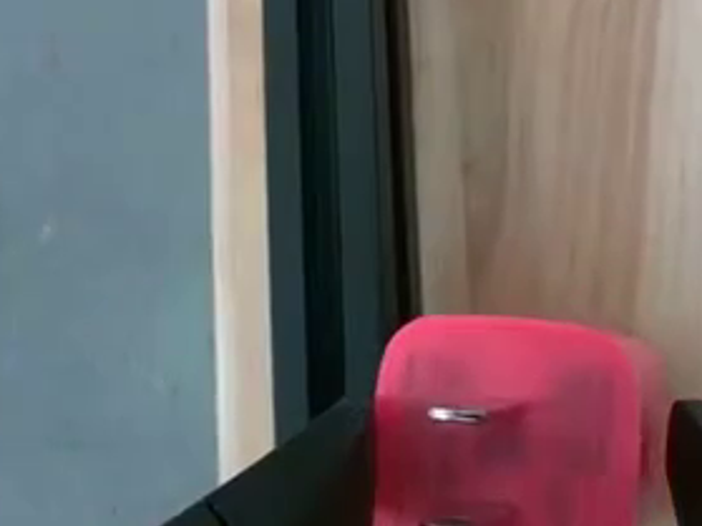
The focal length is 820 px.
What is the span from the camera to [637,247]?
0.12 meters

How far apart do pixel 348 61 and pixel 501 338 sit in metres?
0.06

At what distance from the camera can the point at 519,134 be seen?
0.13 meters

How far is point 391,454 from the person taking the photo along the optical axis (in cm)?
9.4

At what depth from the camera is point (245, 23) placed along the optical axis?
0.436 feet

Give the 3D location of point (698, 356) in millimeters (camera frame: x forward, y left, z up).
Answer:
(115, -51, -14)

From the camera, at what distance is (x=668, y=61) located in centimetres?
12.1

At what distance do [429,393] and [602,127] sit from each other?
56mm

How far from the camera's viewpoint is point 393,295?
4.92 inches

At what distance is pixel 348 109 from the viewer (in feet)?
0.41

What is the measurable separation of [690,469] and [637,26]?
0.227ft

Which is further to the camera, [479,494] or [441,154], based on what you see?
[441,154]

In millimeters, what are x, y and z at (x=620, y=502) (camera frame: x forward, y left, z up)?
(86, -30, -26)

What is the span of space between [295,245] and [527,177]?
0.04 metres

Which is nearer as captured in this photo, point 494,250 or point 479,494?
point 479,494

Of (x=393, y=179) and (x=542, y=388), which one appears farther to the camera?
(x=393, y=179)

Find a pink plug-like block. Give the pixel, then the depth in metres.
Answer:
[509, 464], 0.089 metres

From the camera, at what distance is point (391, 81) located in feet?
0.45
